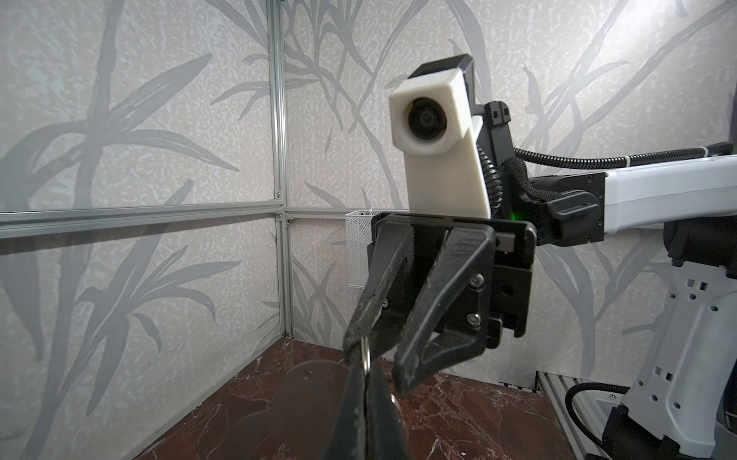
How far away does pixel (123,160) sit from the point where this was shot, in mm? 447 mm
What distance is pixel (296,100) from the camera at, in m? 0.781 m
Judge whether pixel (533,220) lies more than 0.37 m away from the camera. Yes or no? no
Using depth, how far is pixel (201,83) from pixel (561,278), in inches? 36.2 in
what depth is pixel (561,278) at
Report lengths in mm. 605 mm
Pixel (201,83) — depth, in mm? 570 mm
